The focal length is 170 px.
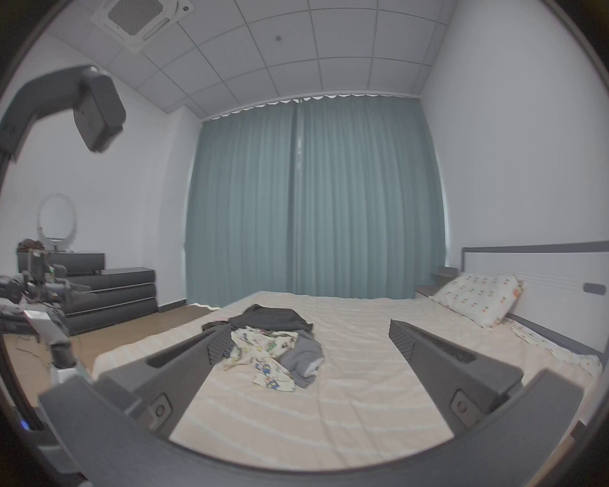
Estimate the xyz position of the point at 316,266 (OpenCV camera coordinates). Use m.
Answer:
(0.133, 0.249, 1.817)

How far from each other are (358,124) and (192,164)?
2.430 meters

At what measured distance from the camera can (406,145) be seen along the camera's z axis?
5.328 feet

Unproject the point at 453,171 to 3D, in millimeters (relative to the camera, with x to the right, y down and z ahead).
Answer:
(1506, -718, 1276)

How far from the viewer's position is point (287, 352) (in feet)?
1.785

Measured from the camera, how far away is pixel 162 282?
69.75 inches

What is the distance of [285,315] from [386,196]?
1.578 metres

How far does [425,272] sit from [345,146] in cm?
170.0

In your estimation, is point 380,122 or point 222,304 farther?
point 222,304

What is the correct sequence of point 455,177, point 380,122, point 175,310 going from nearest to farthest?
point 455,177 → point 380,122 → point 175,310

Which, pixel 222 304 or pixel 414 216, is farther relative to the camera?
pixel 222 304

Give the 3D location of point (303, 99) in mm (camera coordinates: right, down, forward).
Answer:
(-18, -1994, 1894)

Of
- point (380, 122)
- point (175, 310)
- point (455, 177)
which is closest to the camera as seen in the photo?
point (455, 177)

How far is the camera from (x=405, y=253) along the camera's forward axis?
1.649 metres

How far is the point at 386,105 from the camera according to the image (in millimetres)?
1674

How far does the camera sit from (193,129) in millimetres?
2028

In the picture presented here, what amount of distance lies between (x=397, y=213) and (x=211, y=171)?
247.0 centimetres

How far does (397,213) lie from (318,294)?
122.4 cm

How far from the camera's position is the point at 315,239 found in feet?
5.993

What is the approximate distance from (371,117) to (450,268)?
196.0cm

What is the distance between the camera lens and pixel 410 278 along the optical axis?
64.38 inches

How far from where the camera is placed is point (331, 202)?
1805 millimetres

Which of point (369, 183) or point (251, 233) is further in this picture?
point (251, 233)
